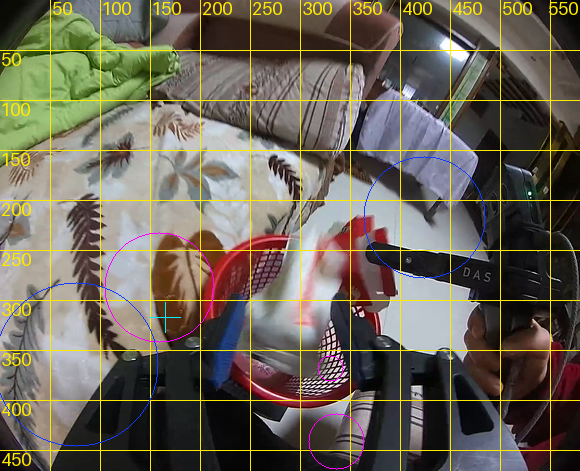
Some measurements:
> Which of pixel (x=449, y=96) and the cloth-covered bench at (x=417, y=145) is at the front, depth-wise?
the cloth-covered bench at (x=417, y=145)
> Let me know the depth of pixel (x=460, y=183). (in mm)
1425 mm
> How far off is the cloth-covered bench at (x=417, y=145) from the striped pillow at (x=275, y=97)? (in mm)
1506 mm
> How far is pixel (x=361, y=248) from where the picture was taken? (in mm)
182 mm
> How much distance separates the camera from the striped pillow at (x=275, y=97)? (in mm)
469 mm
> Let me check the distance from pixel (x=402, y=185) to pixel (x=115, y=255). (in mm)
2310 mm
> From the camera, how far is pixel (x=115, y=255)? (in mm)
186 mm
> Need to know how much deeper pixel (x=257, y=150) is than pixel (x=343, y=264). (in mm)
251 mm
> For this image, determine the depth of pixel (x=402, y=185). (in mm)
1989 mm
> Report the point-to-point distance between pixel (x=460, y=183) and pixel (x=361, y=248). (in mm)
1928 mm
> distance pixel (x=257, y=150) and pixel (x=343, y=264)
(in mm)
345 mm
